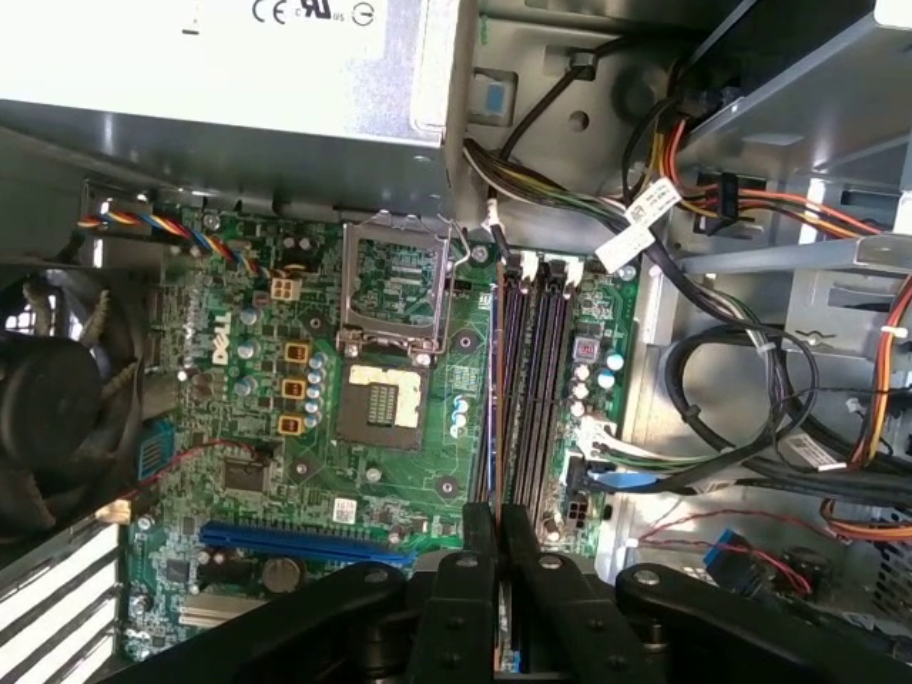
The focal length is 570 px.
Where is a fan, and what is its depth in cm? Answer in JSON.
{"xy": [71, 341], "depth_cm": 19.1}
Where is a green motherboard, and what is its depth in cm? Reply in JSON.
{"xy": [328, 426], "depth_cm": 28.7}
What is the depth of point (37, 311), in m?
0.176
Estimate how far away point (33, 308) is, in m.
0.175
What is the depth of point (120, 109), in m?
0.131
